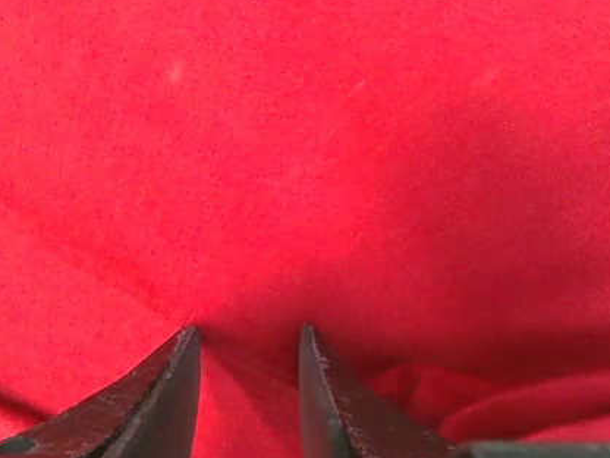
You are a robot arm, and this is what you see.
the red cloth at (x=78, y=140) along-axis offset from fingertips	30 mm
the red cloth left or right of hand	left
